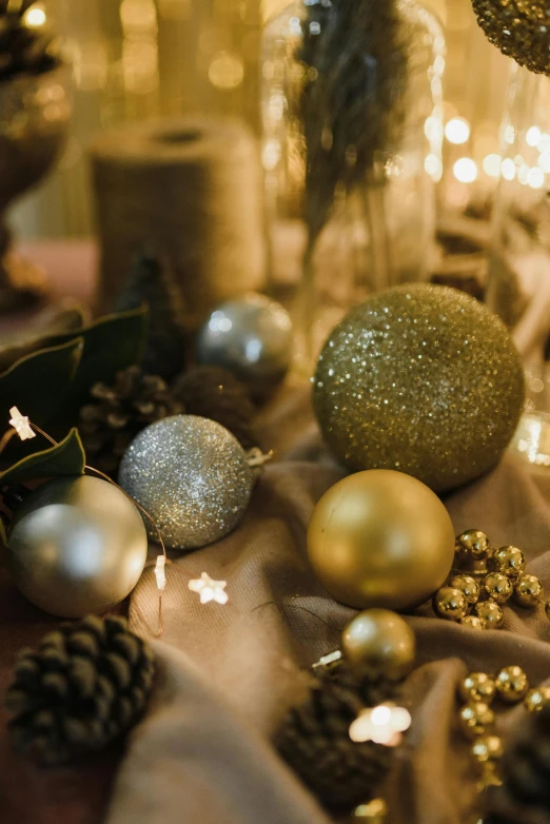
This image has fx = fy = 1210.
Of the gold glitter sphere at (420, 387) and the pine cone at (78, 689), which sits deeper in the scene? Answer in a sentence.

Measured from the camera, the farther of the gold glitter sphere at (420, 387) and the pine cone at (78, 689) is the gold glitter sphere.

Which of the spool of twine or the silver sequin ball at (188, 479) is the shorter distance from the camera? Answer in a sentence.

Of the spool of twine and the silver sequin ball at (188, 479), the shallower in depth is the silver sequin ball.

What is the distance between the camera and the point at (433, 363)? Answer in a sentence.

The range from the camera to the point at (433, 363) is 54.5 cm.

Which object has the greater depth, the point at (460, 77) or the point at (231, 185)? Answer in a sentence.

Measured from the camera, the farther of the point at (460, 77) and the point at (231, 185) is the point at (460, 77).

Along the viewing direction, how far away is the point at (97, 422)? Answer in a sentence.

The z-distance from the camera to the point at (97, 422) is 57.6 cm.

